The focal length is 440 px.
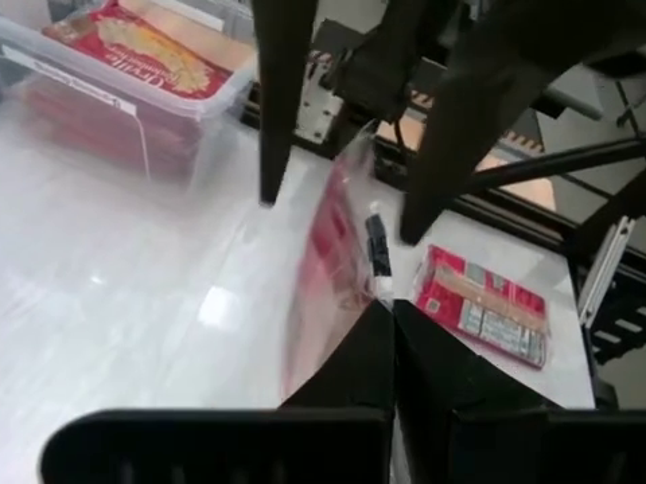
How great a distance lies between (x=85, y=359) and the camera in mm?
352

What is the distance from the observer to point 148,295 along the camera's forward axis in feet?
1.309

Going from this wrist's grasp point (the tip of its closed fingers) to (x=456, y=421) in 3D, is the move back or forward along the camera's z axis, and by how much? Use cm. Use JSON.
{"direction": "back", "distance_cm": 5.3}

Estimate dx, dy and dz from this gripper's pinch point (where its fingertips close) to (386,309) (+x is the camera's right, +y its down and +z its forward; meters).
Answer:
(-0.002, -0.005, -0.012)

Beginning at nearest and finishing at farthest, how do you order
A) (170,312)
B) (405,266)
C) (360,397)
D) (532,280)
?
(360,397) < (170,312) < (405,266) < (532,280)

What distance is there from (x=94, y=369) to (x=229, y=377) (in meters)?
0.104

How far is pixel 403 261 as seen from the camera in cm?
51.5

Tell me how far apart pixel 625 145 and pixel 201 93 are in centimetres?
47.4

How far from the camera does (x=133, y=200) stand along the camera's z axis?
1.488 feet

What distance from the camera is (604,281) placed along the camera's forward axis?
550mm

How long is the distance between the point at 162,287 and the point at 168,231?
0.063 metres

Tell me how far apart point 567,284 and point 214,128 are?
493 mm

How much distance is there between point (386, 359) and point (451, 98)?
0.077m

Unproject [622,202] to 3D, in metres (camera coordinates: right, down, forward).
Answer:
(0.385, -0.051, 0.534)

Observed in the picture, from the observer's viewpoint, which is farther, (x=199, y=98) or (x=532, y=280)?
(x=532, y=280)

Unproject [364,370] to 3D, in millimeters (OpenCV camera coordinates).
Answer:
(7, 20, 68)

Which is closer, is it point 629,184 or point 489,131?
point 489,131

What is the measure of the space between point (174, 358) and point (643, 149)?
1.798 ft

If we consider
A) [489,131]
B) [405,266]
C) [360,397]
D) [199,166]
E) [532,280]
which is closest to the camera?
[360,397]

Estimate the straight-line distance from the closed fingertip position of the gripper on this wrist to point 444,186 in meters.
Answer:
0.038

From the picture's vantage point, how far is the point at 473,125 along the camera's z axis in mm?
108

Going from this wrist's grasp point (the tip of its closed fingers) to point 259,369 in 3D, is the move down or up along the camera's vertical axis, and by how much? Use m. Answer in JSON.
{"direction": "down", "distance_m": 0.092}

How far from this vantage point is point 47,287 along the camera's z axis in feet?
1.239

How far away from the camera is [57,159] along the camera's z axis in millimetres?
455

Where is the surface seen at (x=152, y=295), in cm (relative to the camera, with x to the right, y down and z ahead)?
(-15.2, 4.8, 40.0)

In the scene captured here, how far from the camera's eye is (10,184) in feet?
1.391
